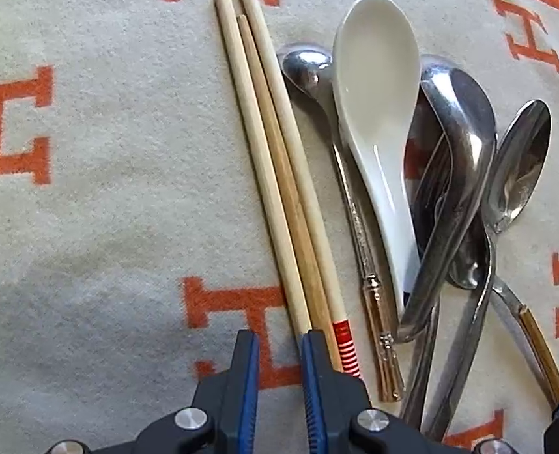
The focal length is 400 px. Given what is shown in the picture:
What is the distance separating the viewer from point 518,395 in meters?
0.16

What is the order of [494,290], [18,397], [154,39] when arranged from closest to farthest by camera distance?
[18,397] < [154,39] < [494,290]

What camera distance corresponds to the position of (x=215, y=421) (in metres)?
0.08

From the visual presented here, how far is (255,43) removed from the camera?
0.456 ft

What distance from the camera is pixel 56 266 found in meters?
0.12

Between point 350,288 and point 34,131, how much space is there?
0.13m

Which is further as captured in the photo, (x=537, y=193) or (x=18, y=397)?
(x=537, y=193)

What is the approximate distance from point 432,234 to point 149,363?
10.7cm

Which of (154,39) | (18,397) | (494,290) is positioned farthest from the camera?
(494,290)

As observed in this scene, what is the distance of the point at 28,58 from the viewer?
0.12 metres

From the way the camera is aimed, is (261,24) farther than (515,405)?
No

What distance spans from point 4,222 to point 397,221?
0.14m

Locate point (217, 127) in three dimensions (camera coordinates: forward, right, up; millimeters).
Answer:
(135, -21, 34)

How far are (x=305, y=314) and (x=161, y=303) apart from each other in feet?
0.16

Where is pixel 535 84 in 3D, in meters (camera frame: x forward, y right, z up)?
(0.181, 0.143, 0.081)

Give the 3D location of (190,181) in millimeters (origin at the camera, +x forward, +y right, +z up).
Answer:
(131, -30, 15)

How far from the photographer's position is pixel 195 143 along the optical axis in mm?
133

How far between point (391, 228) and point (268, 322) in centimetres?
5.5

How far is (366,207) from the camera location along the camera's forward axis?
5.72 inches

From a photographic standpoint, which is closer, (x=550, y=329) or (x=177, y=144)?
(x=177, y=144)

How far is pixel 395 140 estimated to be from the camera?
14.4 cm

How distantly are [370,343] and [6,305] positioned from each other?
13.1 centimetres

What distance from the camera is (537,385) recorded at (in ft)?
0.54
